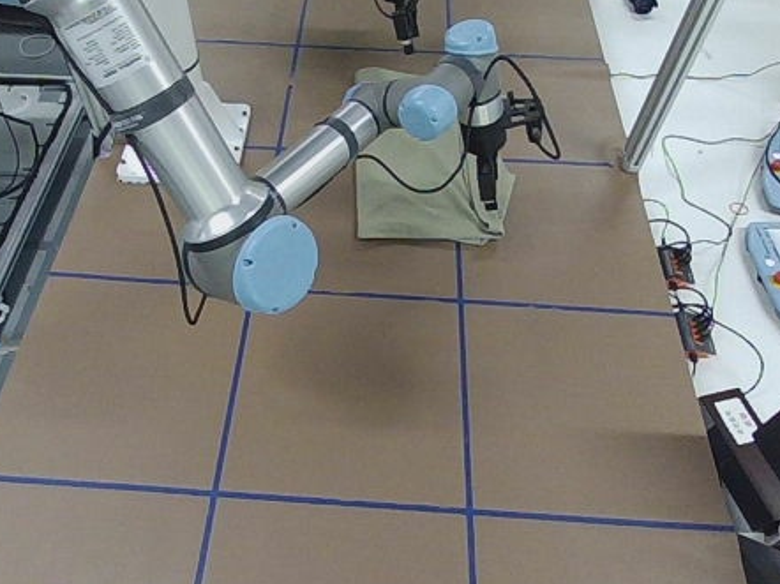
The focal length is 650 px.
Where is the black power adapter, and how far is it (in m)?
(731, 419), 1.137 m
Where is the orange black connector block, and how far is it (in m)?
(675, 258), 1.381 m
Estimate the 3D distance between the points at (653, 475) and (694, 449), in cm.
9.0
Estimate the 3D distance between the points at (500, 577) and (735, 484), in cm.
47.2
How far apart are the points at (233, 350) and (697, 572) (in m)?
0.810
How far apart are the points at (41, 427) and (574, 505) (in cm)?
87.3
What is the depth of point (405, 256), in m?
1.303
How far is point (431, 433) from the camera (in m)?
1.083
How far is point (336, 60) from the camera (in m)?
1.688
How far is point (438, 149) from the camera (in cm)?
145.2
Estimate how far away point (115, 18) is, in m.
0.610
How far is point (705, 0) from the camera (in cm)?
111.7
